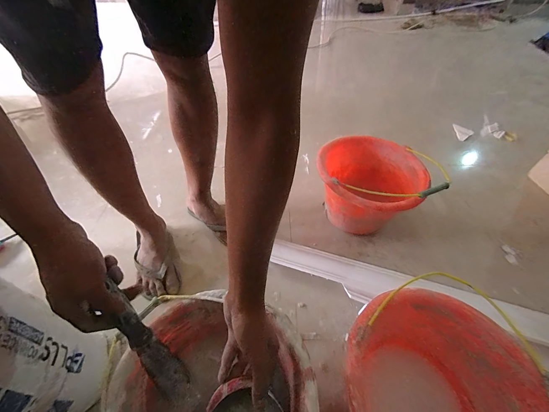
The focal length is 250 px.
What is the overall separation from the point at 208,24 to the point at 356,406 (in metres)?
0.67

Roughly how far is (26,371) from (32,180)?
27.7 centimetres

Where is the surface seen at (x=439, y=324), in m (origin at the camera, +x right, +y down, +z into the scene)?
(0.297, 0.213, 0.448)

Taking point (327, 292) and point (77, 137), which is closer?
point (77, 137)

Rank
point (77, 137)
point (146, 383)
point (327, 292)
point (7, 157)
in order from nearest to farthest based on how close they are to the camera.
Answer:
point (7, 157)
point (146, 383)
point (77, 137)
point (327, 292)

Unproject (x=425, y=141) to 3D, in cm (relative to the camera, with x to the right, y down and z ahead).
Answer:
(88.6, -37.6, 146.0)

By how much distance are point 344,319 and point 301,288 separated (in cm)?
12.1

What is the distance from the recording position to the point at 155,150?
1.01 meters

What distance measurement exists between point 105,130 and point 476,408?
845 mm

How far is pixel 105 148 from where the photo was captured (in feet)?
1.65

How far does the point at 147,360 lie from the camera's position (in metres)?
0.31

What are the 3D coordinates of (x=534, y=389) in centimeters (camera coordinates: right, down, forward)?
(37.6, 26.5, 36.0)

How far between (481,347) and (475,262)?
1.201ft

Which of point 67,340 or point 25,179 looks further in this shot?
point 67,340

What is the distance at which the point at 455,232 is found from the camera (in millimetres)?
792

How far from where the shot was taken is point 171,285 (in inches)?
24.72

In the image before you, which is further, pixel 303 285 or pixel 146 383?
pixel 303 285

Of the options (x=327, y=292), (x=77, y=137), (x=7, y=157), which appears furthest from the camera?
(x=327, y=292)

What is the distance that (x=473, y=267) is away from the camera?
67.6 centimetres

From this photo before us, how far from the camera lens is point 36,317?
14.50 inches

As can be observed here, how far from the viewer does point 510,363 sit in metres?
0.38

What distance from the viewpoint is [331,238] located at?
0.76 metres
